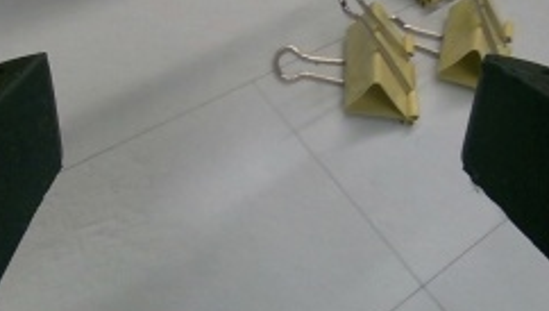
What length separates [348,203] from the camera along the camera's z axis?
0.17 metres

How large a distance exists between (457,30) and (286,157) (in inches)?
3.60

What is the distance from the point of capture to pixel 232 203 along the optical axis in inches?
6.40

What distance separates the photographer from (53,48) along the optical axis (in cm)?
18.3

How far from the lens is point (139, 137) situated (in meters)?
0.17

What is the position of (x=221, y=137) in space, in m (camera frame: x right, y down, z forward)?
(-0.019, -0.007, 0.174)

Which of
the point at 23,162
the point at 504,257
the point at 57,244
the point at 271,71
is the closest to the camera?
the point at 23,162

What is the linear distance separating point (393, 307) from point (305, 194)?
0.04 m

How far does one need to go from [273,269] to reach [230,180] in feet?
0.11

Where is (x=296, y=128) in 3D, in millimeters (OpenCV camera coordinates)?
(7, -10, 181)

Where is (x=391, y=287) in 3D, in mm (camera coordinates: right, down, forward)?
(35, 40, 157)

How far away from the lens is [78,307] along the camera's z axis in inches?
5.47

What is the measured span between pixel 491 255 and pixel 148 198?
0.11m

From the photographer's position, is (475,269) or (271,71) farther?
(271,71)

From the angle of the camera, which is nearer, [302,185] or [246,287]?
[246,287]

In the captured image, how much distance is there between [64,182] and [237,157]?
0.06 metres

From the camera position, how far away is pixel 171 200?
0.16 m

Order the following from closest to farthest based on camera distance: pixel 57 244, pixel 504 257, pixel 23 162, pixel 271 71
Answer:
1. pixel 23 162
2. pixel 57 244
3. pixel 504 257
4. pixel 271 71

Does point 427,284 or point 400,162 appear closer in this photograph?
point 427,284

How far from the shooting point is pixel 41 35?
7.30 inches

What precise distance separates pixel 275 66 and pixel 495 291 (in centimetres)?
10.8

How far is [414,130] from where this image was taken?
0.618 feet

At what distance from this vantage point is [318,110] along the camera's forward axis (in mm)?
187
